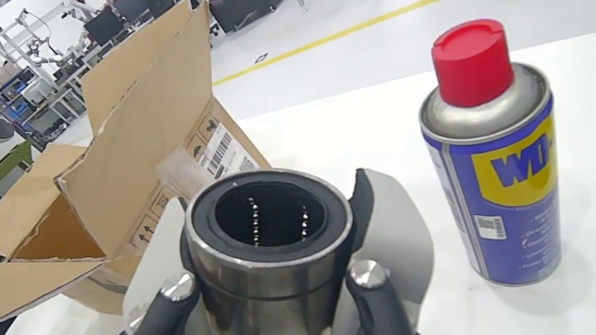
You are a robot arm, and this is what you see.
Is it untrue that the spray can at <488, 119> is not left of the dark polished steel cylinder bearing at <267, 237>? no
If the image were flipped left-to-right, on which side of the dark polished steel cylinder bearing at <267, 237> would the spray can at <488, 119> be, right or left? left
